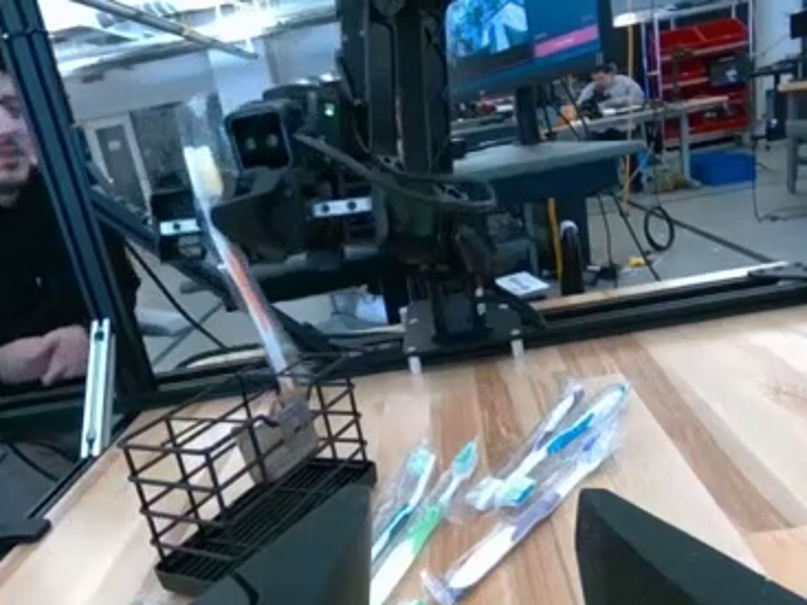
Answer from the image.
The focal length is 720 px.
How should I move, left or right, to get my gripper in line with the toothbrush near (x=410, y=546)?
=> Left.
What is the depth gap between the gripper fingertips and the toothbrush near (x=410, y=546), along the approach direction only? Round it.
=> 28 cm.
